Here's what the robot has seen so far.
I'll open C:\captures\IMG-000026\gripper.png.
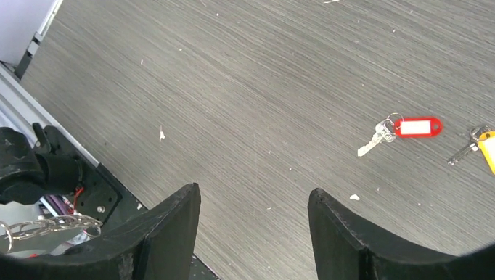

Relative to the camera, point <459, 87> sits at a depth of 329 mm.
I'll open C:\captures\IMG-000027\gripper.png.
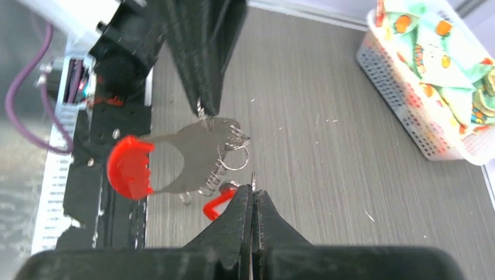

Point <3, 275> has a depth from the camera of 360 mm.
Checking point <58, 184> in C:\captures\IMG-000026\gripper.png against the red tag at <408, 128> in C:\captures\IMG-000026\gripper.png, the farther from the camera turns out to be point <58, 184> in C:\captures\IMG-000026\gripper.png.
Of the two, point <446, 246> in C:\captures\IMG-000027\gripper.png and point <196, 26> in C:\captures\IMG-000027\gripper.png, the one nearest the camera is point <196, 26> in C:\captures\IMG-000027\gripper.png.
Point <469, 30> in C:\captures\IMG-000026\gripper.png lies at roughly 332 mm from the camera.
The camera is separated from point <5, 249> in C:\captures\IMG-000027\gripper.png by 370 mm.
